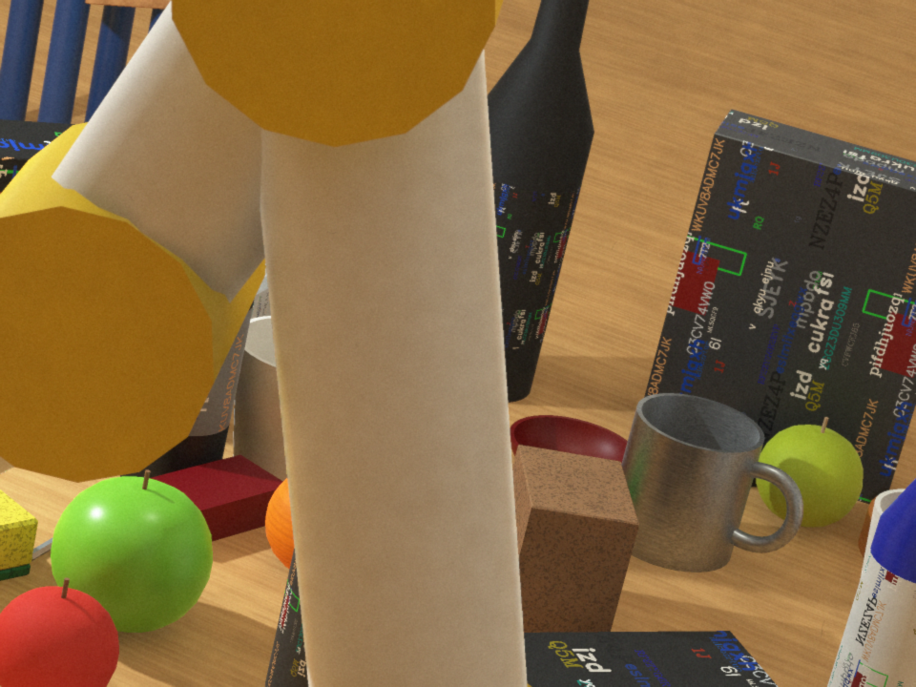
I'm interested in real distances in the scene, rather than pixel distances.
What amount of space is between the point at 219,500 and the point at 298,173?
633 millimetres

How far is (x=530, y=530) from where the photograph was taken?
140.2cm

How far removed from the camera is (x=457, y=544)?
0.885 meters

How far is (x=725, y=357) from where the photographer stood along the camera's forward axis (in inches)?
66.47

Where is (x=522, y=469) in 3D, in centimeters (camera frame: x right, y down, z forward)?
(3.6, 7.0, 144.2)

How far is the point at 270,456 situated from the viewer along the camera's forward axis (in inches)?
60.00

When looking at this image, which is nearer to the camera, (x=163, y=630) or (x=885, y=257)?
(x=163, y=630)

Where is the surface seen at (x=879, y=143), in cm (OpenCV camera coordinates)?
(40.2, -19.1, 248.3)

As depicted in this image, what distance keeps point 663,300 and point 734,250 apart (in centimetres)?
30.2

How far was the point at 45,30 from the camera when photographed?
7.378ft

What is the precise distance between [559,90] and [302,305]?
0.809 metres

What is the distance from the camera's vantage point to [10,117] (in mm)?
1990

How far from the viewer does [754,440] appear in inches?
61.54

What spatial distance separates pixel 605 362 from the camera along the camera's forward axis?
1824mm

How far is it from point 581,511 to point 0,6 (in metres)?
1.070

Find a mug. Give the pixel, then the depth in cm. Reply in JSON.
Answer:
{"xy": [698, 483], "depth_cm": 152.4}

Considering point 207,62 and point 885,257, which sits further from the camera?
point 885,257

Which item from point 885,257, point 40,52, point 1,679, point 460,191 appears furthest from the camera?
point 40,52
